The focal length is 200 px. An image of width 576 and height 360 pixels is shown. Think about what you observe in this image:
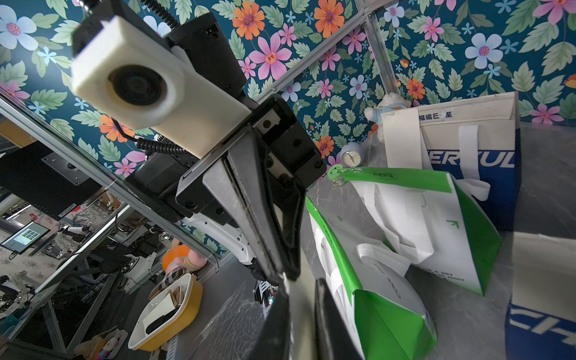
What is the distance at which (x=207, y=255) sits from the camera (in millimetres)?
866

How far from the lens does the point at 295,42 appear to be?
0.71m

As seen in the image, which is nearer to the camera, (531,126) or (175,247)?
(531,126)

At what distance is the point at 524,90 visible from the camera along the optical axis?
493 mm

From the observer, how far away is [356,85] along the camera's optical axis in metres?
0.83

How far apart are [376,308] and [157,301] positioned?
89.0 cm

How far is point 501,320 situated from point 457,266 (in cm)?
10.8

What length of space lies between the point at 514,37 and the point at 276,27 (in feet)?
2.05

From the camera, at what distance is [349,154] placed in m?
0.73

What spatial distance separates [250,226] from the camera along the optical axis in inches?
4.13

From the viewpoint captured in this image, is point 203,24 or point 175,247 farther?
point 175,247

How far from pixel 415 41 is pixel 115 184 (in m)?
1.06

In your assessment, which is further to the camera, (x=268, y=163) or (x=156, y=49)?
(x=268, y=163)

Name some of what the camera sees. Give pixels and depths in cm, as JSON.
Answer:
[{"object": "green-and-white bags", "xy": [405, 218], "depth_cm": 31.5}, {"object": "white-and-blue bag", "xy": [467, 149], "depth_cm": 33.3}]

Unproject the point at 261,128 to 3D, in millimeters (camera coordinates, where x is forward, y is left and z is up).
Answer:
(148, 26, 32)

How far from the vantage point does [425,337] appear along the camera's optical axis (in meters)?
0.32

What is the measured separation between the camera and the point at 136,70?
8.8 centimetres

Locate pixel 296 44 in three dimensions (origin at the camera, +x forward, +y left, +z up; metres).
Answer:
(0.715, 0.005, 0.431)
